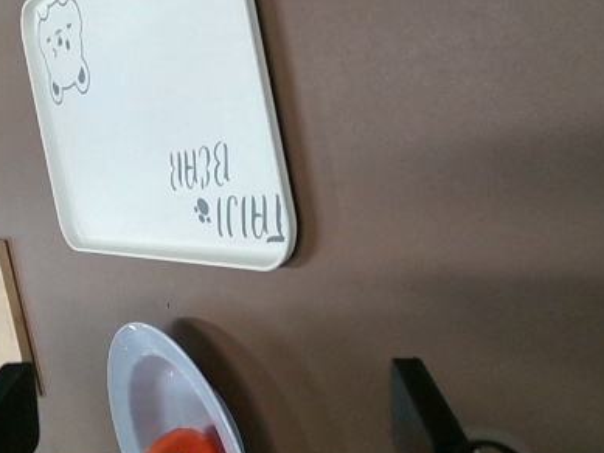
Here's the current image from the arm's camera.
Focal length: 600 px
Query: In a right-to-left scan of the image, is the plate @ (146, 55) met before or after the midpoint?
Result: after
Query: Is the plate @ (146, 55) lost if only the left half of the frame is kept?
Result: no
